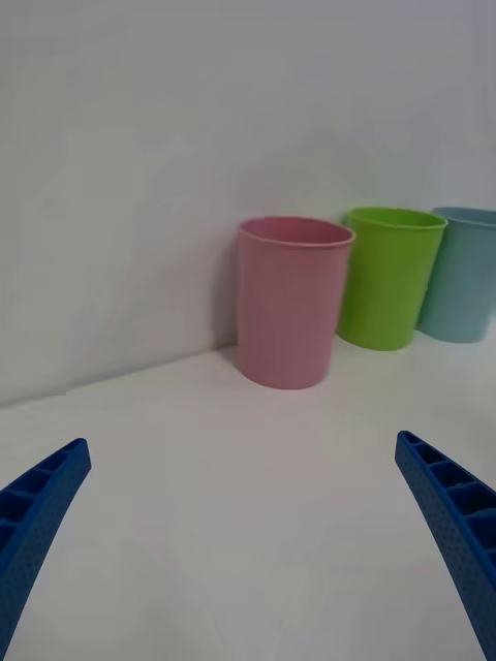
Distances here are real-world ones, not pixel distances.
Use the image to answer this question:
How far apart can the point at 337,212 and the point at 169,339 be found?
14.44 inches

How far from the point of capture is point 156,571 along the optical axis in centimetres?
35.2

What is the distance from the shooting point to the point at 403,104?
2.259 ft

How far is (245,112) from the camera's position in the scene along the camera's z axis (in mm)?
559

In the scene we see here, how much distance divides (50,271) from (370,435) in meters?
0.46

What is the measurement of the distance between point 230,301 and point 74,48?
388mm

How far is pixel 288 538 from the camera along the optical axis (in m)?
0.38

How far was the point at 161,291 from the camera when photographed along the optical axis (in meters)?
0.61

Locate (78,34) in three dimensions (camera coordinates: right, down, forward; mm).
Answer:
(-182, -321, 433)

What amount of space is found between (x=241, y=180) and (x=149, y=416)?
36.4 centimetres

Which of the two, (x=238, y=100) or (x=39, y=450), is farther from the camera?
(x=238, y=100)

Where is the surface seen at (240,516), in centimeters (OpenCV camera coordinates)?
(-0.6, 18.5, 40.6)

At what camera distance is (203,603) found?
1.079 ft

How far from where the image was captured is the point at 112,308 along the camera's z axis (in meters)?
0.58

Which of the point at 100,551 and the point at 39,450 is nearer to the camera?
the point at 100,551

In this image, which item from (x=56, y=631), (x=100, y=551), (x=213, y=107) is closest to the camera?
(x=56, y=631)

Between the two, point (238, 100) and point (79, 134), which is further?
point (238, 100)

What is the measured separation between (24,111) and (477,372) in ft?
2.41

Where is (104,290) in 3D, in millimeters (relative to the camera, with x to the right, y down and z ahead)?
(-196, -58, 562)

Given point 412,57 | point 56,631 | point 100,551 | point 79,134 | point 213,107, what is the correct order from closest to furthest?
point 56,631
point 100,551
point 79,134
point 213,107
point 412,57

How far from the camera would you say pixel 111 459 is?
0.47 m

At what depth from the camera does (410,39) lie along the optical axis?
641 mm

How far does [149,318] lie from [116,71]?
318 mm
